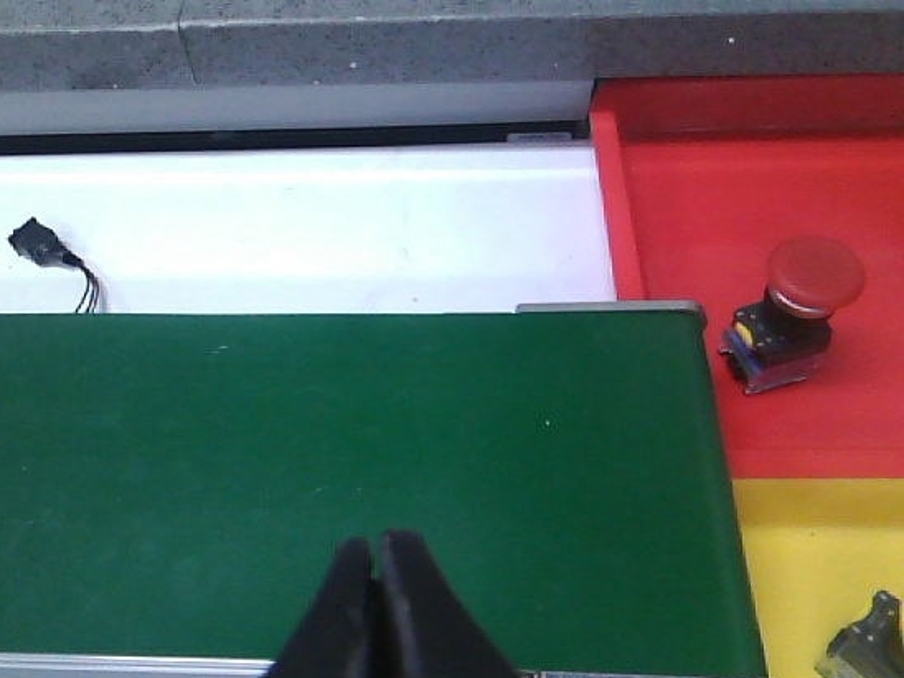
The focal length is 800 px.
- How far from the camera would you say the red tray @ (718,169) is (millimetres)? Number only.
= 458
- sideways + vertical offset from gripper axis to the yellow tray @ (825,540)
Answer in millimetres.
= 191 right, 115 down
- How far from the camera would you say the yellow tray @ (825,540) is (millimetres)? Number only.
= 345
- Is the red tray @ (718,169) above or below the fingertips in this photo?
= above
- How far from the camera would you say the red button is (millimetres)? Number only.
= 332
